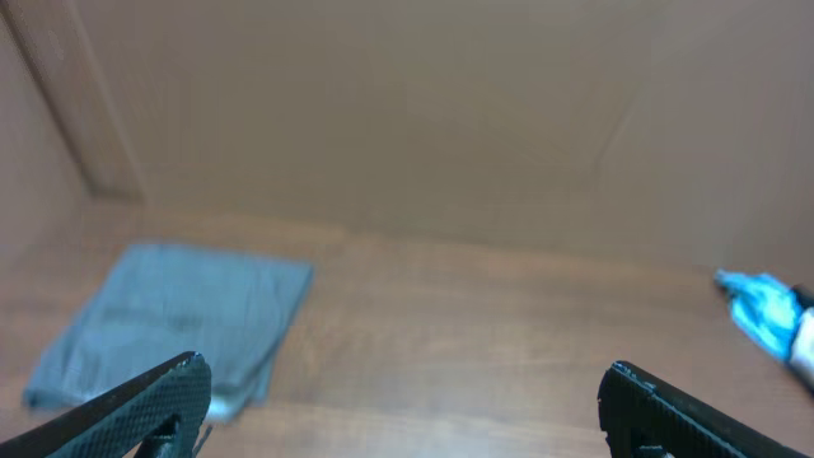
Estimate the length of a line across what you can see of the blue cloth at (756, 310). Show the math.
Physical span ≈ 11.7 cm
Opposite edges: (741, 328), (781, 283)
Apparent span = √((781 - 741)² + (328 - 283)²) = 60 px
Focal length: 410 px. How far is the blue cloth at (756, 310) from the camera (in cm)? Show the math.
Depth = focal length · physical span / apparent span = 410 · 11.7 / 60 = 80.0 cm
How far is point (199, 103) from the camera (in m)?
0.650
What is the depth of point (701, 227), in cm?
81.6
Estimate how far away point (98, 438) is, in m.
0.062
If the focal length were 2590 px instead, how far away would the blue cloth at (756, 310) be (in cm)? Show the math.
Depth = focal length · physical span / apparent span = 2590 · 11.7 / 60 = 505.0 cm
